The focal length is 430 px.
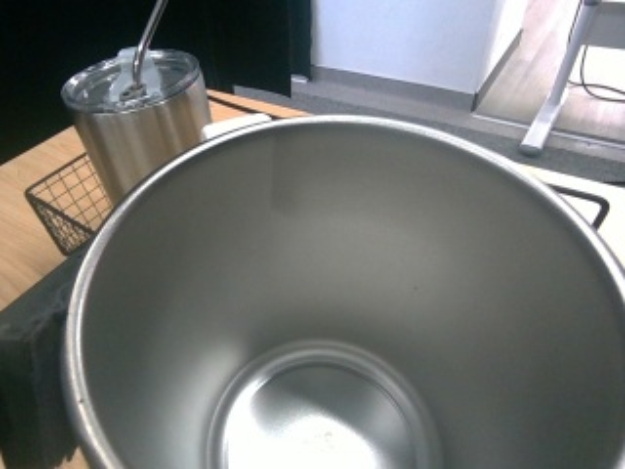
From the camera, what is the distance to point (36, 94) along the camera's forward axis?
84.8cm

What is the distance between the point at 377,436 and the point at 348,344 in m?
0.023

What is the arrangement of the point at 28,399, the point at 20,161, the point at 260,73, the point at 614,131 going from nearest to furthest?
1. the point at 28,399
2. the point at 20,161
3. the point at 260,73
4. the point at 614,131

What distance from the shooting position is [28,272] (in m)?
0.370

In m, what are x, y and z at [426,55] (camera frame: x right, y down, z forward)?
(0.474, -0.745, 1.791)

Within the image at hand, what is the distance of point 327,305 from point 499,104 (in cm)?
199.8

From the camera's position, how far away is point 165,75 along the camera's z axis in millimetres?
264

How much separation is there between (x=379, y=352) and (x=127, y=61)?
26.2cm

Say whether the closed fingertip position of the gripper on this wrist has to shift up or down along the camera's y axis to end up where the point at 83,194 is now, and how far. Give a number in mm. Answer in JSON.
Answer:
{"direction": "up", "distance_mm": 50}

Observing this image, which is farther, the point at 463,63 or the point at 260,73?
the point at 463,63

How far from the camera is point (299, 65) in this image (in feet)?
6.910

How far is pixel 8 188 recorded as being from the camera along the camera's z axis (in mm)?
468

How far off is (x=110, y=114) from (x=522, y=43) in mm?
2568

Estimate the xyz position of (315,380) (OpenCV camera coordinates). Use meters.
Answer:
(0.001, 0.038, 0.111)

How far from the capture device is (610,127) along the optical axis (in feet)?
5.586

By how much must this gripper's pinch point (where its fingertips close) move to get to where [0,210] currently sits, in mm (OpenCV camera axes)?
(-342, -33, 328)

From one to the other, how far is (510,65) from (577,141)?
0.656 meters

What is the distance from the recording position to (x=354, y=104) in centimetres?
190.7

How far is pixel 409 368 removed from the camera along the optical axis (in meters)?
0.106

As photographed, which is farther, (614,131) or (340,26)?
(340,26)

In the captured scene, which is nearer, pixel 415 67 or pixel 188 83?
pixel 188 83

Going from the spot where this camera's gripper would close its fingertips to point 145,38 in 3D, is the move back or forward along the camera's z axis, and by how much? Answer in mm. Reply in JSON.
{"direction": "forward", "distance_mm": 143}

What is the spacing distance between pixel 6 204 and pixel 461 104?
175.2cm

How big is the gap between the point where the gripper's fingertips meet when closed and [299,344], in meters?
0.024

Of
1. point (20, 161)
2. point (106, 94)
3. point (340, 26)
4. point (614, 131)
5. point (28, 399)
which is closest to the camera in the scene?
point (28, 399)

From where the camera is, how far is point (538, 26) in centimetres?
245.3

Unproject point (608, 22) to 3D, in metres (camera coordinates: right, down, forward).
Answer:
(1.028, -0.739, 1.529)
